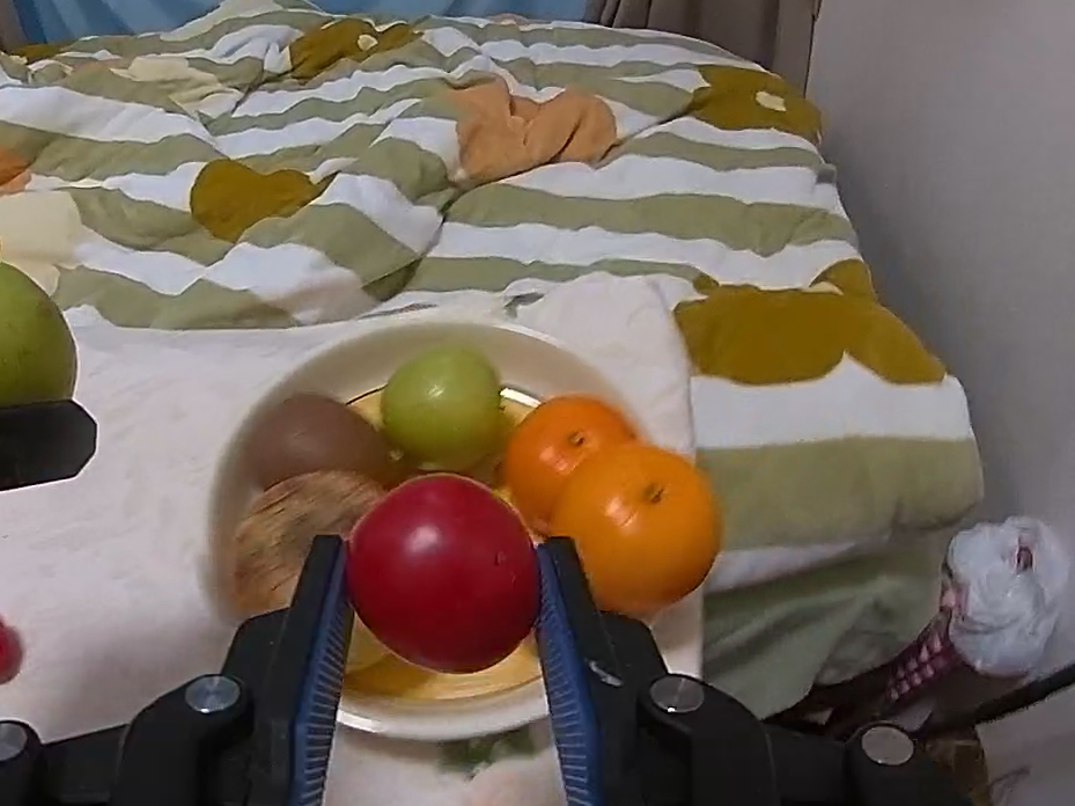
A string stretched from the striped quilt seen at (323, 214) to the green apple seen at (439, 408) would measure 432 millimetres.
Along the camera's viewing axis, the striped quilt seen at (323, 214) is 673 millimetres out.
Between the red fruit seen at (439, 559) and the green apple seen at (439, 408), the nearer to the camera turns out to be the red fruit.
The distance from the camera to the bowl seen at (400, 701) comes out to 247 millimetres.
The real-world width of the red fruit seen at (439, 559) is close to 31 millimetres.
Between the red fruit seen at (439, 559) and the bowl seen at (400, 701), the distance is 173 millimetres.
